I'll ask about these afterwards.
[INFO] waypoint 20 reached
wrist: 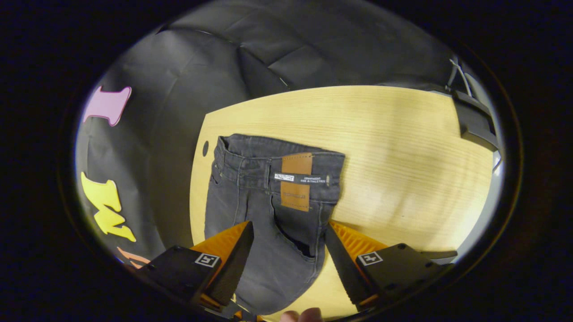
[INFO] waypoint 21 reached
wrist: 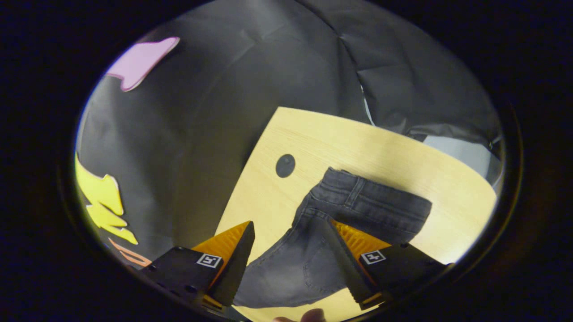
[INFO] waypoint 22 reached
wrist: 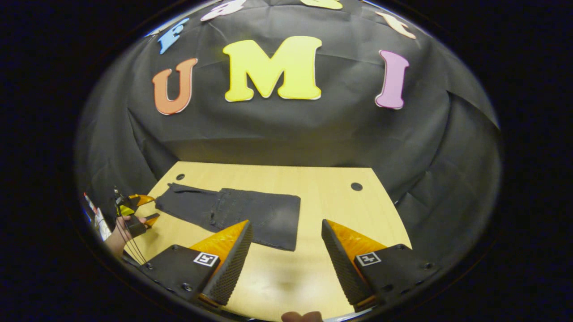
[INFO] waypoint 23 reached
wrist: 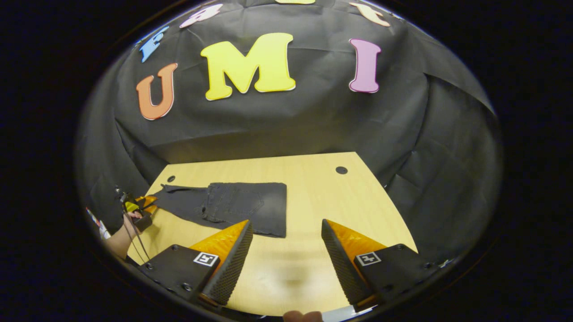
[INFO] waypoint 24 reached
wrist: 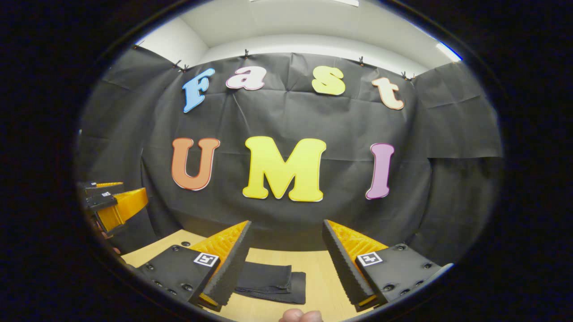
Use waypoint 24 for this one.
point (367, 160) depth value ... 59.2 cm
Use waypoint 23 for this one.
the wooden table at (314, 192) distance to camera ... 51.0 cm
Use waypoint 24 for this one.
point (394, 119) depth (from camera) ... 60.3 cm
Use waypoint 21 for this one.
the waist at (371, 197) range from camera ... 16.8 cm
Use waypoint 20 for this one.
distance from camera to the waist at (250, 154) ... 21.5 cm
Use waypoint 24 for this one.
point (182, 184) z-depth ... 56.7 cm
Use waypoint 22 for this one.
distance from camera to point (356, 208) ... 46.5 cm
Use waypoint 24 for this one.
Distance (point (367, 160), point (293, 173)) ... 35.2 cm
